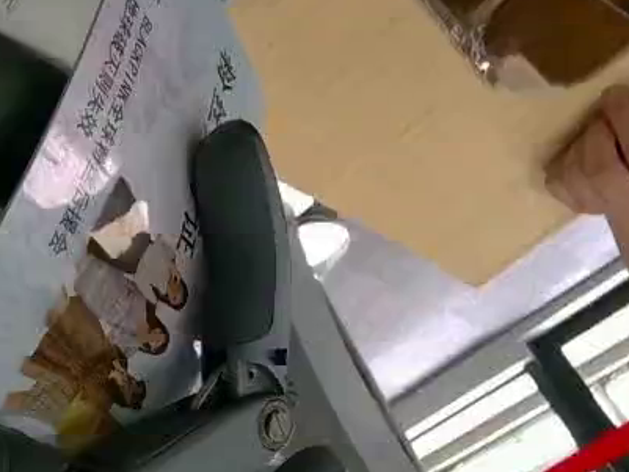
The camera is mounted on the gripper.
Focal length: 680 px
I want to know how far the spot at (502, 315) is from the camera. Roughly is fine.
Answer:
11 feet
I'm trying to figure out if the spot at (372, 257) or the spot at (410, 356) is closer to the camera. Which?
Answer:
the spot at (372, 257)
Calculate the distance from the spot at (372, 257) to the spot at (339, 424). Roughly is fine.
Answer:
3 feet
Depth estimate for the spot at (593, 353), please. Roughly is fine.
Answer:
13 feet
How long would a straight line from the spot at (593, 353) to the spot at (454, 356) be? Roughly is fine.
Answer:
3 feet
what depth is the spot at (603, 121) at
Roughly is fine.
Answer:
2 feet
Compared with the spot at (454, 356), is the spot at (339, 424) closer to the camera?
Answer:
yes
